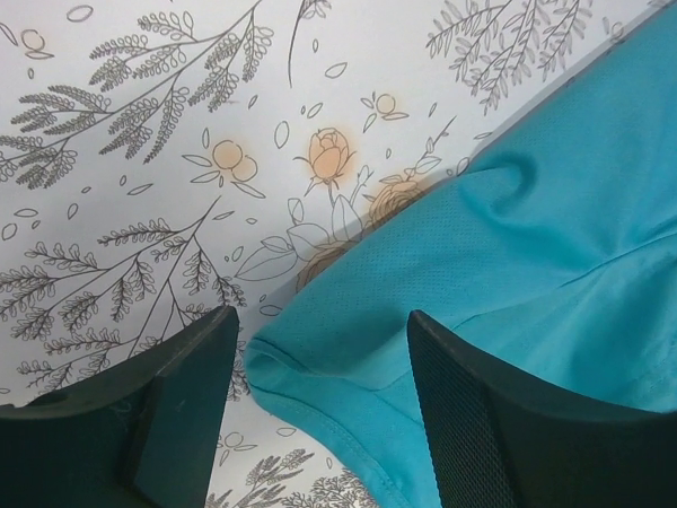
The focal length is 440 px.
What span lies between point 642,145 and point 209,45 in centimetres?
18.8

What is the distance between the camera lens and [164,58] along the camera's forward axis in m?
0.145

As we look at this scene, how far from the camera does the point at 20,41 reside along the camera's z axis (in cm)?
13.2

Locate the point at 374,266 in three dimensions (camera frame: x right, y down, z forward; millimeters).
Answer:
(13, 5, 168)

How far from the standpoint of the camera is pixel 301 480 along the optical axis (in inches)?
8.45

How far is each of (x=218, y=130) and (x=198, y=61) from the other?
2.3 centimetres

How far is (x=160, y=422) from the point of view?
8.1 cm

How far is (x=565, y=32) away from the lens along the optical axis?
187mm

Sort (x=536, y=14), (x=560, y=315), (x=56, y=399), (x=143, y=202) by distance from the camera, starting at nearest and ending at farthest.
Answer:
(x=56, y=399)
(x=143, y=202)
(x=536, y=14)
(x=560, y=315)

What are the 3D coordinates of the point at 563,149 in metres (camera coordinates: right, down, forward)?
(0.093, -0.043, 0.185)

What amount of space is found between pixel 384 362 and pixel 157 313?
0.093m

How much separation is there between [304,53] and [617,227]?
164 mm

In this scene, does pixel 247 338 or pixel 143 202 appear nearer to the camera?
pixel 143 202

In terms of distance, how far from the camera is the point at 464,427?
0.088 metres

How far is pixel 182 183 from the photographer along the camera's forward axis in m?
0.158

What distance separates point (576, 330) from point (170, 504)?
208mm

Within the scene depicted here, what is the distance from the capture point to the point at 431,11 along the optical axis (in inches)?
6.61

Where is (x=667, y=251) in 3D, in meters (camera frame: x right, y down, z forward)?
(0.169, -0.001, 0.231)

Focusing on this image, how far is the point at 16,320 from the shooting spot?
0.154 meters

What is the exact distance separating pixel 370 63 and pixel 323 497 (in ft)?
0.669

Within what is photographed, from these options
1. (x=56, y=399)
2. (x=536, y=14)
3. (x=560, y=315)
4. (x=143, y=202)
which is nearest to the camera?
(x=56, y=399)

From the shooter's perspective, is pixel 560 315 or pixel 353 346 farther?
pixel 560 315

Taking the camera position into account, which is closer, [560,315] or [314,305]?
[314,305]
